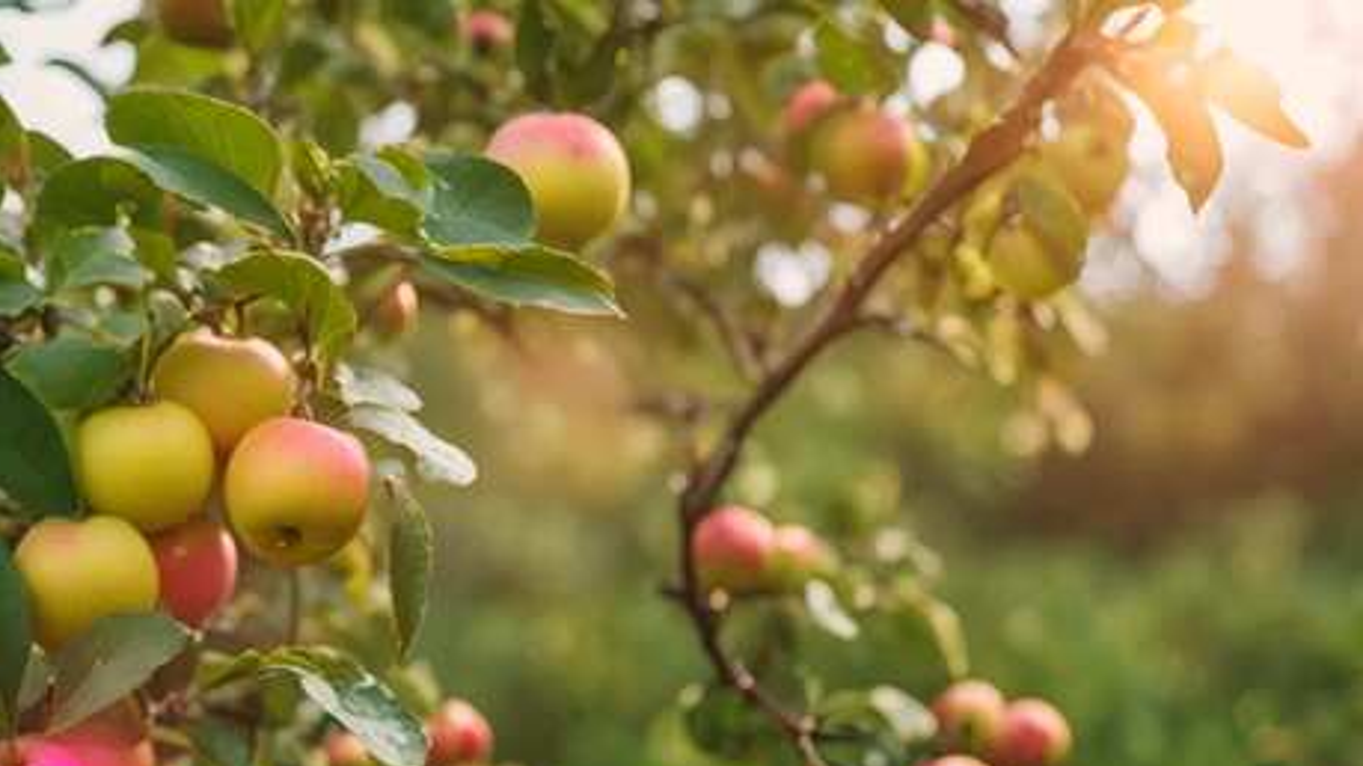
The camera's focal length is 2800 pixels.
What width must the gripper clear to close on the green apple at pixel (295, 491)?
58 millimetres

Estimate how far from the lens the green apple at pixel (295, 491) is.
1072 millimetres

